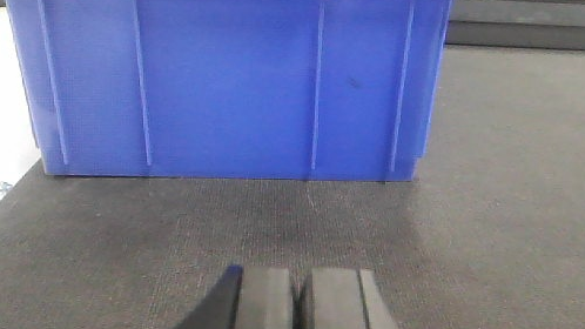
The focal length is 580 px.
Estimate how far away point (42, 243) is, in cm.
38.5
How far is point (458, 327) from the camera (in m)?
0.33
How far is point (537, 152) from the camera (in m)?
0.58
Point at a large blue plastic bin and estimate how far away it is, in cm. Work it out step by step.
Pixel: (180, 55)
Edge pixels: (17, 51), (439, 59)
Apparent size = sqrt((439 - 17)^2 + (59 - 51)^2) = 422 px
True size: about 31.6 cm
Distance = focal length * true size / apparent size = 580 * 31.6 / 422 = 43.4 cm
